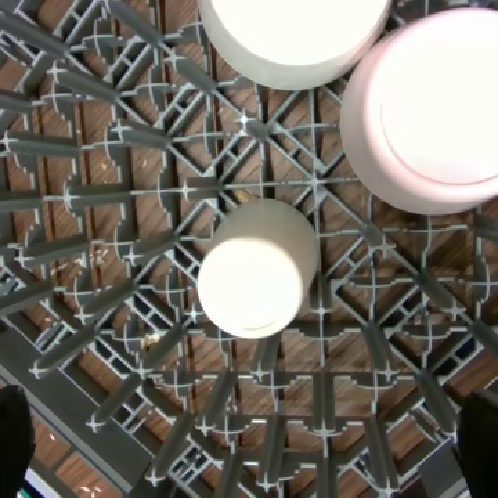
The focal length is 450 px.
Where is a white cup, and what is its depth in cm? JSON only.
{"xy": [455, 94], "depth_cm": 22.4}
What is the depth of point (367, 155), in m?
0.250
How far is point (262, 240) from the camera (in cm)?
23.4
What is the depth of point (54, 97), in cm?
33.4
